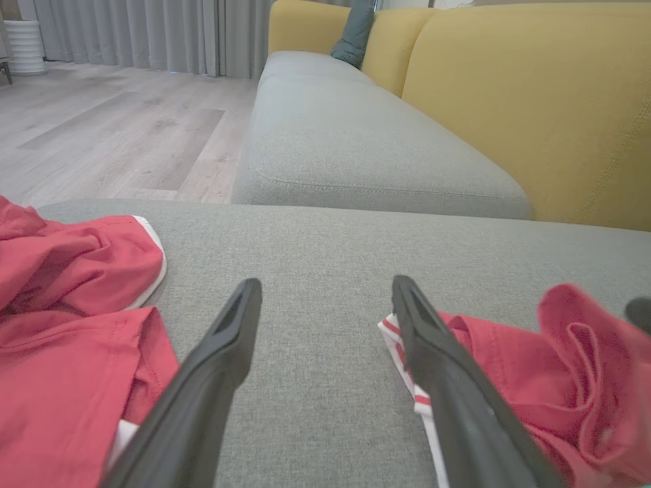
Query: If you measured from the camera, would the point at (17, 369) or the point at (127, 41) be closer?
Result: the point at (17, 369)
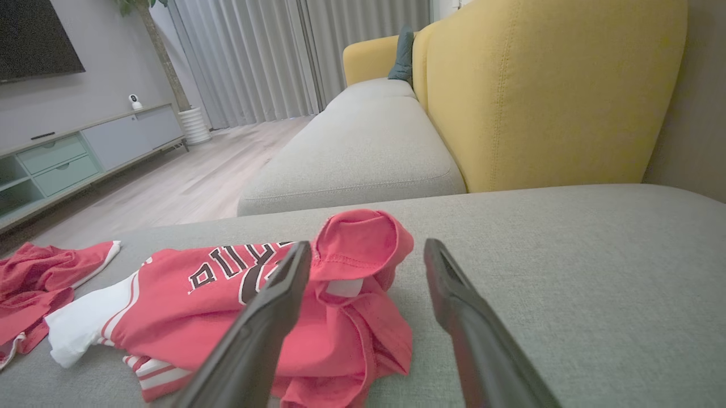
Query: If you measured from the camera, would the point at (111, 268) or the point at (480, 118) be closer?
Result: the point at (111, 268)
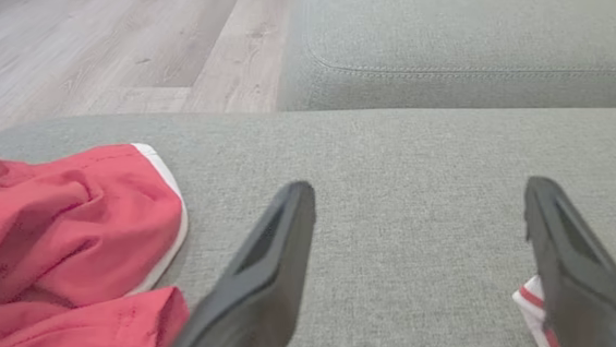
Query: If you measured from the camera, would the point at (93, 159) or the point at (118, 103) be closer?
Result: the point at (93, 159)
